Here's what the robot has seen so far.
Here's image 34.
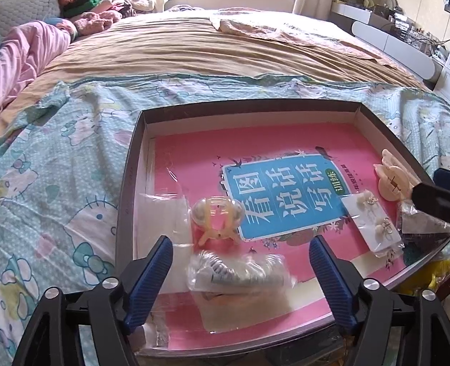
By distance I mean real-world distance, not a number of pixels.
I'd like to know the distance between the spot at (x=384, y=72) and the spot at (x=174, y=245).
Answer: 0.781 m
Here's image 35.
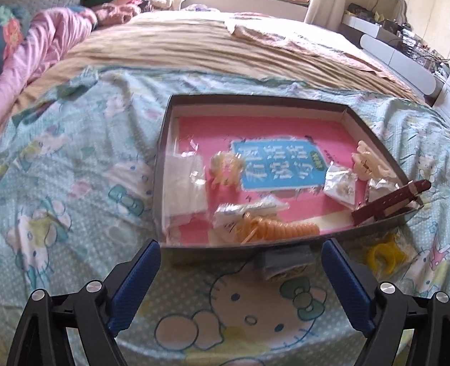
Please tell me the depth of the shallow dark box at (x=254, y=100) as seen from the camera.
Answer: 0.317 m
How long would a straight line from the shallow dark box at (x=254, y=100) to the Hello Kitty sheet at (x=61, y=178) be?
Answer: 0.296 m
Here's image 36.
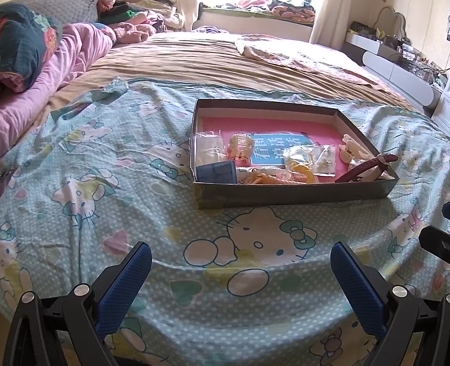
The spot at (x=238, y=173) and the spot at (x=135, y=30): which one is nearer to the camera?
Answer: The spot at (x=238, y=173)
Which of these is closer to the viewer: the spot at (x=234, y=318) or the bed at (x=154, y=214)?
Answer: The spot at (x=234, y=318)
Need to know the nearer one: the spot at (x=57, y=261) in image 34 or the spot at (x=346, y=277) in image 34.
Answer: The spot at (x=346, y=277) in image 34
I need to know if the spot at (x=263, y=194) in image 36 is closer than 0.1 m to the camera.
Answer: No
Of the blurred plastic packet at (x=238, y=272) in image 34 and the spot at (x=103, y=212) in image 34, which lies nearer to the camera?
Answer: The blurred plastic packet at (x=238, y=272) in image 34
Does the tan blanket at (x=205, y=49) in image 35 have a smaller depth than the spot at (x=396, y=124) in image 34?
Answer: No
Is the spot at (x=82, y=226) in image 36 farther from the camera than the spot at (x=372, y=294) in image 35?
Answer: Yes
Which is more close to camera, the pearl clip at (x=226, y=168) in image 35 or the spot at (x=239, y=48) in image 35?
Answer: The pearl clip at (x=226, y=168) in image 35
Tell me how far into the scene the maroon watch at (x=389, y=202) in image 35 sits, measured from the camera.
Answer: 0.180 m
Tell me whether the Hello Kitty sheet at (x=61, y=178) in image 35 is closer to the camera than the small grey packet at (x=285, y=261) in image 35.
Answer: No
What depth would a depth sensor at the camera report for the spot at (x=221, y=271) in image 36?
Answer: 0.191 m
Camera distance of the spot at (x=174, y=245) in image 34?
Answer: 0.143 m
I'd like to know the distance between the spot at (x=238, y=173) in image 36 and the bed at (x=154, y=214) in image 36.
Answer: 0.108 m
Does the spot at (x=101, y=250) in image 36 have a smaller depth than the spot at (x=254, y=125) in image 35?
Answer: Yes
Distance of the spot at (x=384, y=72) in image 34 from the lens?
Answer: 0.518 m
